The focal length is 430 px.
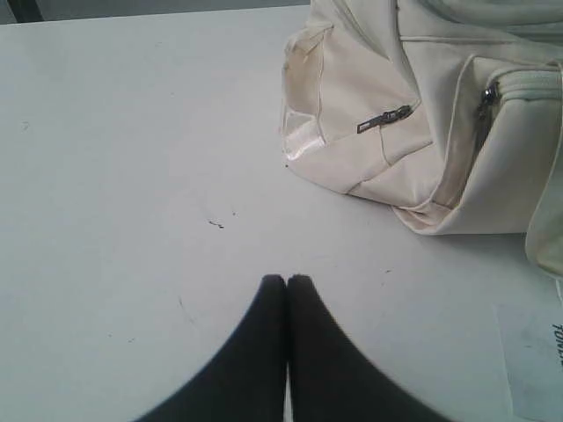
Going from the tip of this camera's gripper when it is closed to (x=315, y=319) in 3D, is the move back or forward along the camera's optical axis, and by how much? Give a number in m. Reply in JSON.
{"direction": "back", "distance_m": 0.029}

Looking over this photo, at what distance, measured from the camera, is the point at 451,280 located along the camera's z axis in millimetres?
282

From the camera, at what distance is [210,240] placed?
0.318 m

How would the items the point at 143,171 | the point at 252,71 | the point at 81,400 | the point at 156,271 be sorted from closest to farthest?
the point at 81,400 → the point at 156,271 → the point at 143,171 → the point at 252,71

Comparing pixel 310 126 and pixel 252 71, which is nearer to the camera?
pixel 310 126

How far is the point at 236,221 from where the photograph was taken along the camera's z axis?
1.086 feet

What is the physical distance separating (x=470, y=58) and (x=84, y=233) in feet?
0.929

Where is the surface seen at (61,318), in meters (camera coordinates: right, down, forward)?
(-0.136, 0.079, 0.272)

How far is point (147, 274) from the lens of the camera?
0.970 ft

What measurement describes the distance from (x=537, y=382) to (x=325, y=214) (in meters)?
0.166

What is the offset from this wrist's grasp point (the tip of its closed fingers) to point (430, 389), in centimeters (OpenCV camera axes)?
(7.7, 7.2, 10.9)

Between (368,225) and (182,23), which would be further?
(182,23)

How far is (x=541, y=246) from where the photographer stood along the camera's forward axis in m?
0.240

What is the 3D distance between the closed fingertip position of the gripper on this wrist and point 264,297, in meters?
0.022

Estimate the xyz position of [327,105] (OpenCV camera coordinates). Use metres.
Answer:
(0.041, -0.074, 0.375)

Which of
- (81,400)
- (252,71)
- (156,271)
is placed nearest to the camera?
(81,400)

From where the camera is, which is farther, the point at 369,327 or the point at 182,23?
the point at 182,23

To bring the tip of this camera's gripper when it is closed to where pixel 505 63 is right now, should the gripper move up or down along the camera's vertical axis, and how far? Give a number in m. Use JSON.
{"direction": "up", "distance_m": 0.092}

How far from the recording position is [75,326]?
10.50 inches

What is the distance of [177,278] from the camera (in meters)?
0.292

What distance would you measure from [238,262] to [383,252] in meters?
0.101

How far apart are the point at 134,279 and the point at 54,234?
8.3 centimetres

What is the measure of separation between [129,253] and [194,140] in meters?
0.145

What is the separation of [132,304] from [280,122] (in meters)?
0.230

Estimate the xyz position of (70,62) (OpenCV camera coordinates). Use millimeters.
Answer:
(-269, -166, 562)

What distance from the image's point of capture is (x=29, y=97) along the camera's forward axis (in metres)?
0.494

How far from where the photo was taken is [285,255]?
0.997 feet
